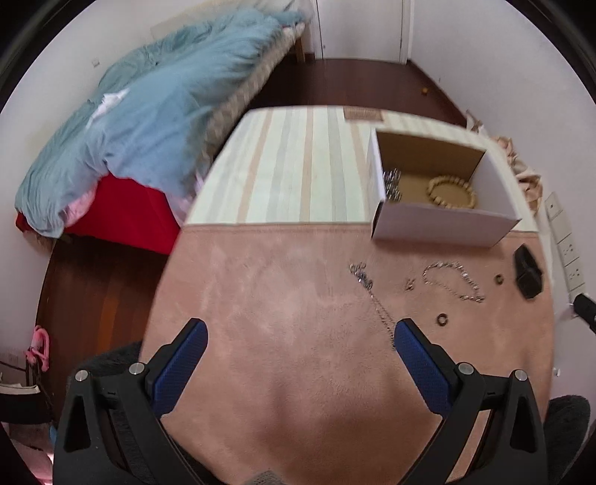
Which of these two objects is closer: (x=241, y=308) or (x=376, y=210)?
(x=376, y=210)

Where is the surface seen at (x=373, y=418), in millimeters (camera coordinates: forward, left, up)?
(171, -72, -159)

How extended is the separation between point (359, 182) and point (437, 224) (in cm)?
12.6

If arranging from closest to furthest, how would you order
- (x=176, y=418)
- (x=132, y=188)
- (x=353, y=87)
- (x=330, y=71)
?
(x=176, y=418), (x=132, y=188), (x=353, y=87), (x=330, y=71)

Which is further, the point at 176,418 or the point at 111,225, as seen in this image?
the point at 111,225

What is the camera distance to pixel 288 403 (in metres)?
0.188

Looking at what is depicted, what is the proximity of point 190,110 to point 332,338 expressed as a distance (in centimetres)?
42.4

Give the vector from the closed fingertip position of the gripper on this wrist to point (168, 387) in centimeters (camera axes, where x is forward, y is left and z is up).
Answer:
(-6.7, 4.8, -1.5)

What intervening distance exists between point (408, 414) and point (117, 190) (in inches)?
25.02

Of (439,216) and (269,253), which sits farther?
(269,253)

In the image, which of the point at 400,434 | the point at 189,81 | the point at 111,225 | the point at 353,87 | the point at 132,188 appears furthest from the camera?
the point at 353,87

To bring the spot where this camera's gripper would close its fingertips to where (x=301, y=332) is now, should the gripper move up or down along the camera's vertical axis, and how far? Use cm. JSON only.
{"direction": "down", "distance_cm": 4.4}

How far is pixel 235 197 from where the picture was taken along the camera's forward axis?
30.8cm

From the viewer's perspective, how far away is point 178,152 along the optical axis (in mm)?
322

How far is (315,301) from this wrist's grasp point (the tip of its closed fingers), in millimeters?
104

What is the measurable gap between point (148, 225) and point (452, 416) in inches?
24.36

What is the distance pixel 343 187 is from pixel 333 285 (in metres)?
0.137

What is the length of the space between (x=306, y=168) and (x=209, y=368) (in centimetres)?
28.9

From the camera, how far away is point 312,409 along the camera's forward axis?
183mm

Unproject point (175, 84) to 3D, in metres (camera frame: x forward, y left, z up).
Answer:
(0.290, 0.229, 0.313)

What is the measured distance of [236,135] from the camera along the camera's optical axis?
0.381 meters

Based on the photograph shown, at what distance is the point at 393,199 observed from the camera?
0.271 meters

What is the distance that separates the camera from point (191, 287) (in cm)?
25.4

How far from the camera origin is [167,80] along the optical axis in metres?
0.290

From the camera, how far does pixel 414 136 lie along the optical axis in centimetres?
23.5

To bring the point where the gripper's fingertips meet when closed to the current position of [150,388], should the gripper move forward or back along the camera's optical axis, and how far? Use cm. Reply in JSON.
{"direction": "back", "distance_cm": 7.5}

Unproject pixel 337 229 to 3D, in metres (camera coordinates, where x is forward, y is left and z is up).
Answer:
(0.266, -0.045, 0.028)
